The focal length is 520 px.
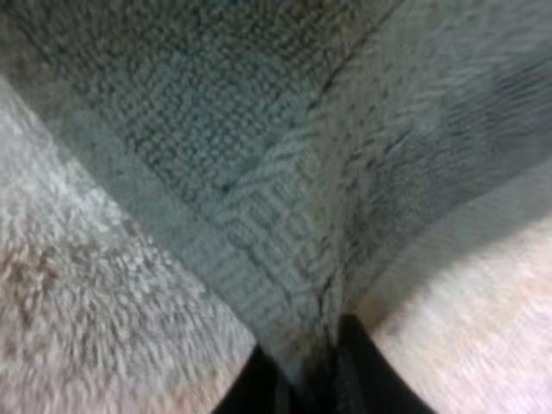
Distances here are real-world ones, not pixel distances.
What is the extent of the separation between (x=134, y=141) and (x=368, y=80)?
1.86 inches

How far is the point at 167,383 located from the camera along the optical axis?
11.0 centimetres

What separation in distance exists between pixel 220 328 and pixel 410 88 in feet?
0.209

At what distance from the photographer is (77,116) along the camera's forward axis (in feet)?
0.299

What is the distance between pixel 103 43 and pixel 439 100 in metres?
0.068

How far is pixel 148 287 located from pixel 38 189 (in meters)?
0.027

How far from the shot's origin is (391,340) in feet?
0.417

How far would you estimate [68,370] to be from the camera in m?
0.115

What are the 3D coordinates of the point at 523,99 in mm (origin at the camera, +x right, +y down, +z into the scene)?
(53, -26, 118)

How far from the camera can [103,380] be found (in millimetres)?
118

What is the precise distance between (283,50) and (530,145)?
0.064 m

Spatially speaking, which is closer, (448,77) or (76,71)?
(76,71)

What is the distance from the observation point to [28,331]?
0.359 ft

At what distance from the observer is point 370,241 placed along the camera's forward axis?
11.8 cm

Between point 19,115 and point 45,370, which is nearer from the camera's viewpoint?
point 19,115

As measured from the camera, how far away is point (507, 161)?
0.405 feet

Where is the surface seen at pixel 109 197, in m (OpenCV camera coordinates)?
(-0.032, -0.003, 0.096)

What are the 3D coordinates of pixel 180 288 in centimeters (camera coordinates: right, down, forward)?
(-2.1, 1.4, 10.4)

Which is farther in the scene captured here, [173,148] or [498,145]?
[498,145]

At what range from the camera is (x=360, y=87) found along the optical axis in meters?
0.105
